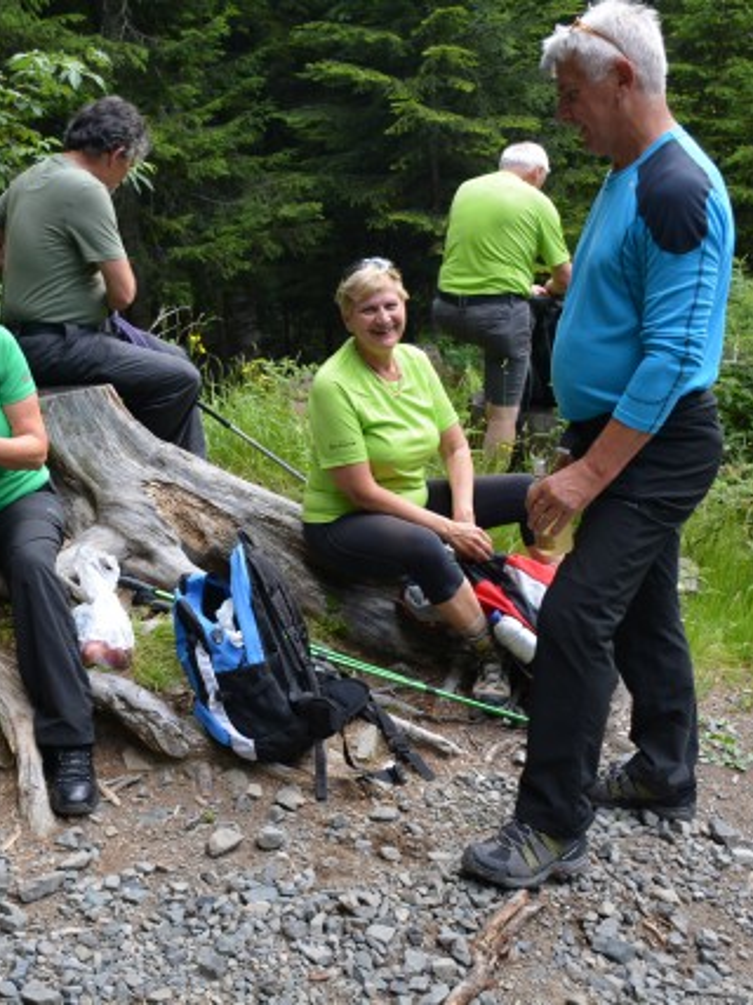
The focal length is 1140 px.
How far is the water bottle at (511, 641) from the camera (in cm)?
428.5
